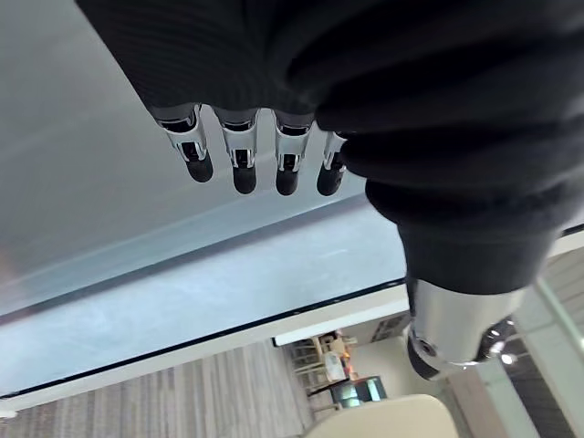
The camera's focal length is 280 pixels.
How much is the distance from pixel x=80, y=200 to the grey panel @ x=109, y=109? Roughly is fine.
about 98 mm
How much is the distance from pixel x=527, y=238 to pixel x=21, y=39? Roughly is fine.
about 208 mm
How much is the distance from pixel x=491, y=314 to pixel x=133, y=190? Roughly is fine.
about 253 mm
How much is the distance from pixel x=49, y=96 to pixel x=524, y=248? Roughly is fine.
about 221 mm
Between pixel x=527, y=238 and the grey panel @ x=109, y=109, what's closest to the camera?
pixel x=527, y=238
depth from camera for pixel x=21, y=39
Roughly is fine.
about 124 mm
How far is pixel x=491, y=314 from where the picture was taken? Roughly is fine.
about 103 mm
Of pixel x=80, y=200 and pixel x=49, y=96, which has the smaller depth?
pixel x=49, y=96
